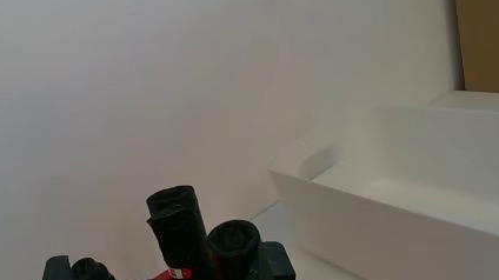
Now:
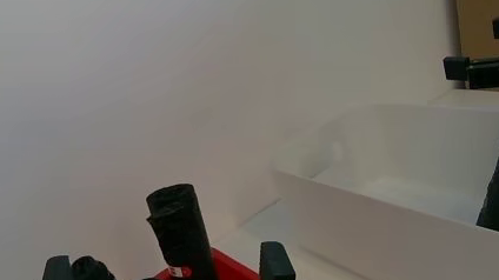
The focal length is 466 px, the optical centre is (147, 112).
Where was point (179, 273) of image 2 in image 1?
[179, 275]
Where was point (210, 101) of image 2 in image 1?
[209, 103]
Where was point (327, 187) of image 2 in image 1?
[327, 189]
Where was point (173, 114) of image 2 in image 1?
[173, 116]
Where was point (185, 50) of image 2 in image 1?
[185, 51]
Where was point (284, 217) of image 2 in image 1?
[283, 218]
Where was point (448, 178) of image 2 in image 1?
[448, 179]
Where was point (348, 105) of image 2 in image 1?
[348, 106]
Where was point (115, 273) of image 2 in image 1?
[116, 275]
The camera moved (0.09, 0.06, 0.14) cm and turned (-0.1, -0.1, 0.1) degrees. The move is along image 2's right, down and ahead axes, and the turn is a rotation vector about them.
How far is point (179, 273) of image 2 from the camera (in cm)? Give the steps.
In image 1: (179, 275)
Lens distortion: small
Without the rotation = (179, 275) rotated by (0.1, 0.1, -0.1) degrees = (180, 274)
Disparity in x = 180 - 179 = 1 px, too small to triangulate
Depth ~ 43.3 cm
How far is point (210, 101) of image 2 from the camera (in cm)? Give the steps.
In image 1: (209, 103)
Lens distortion: small
Without the rotation = (209, 103) rotated by (0.1, 0.1, -0.1) degrees = (210, 102)
Disparity in y = 102 - 101 = 1 px, too small to triangulate
Depth ~ 59.9 cm
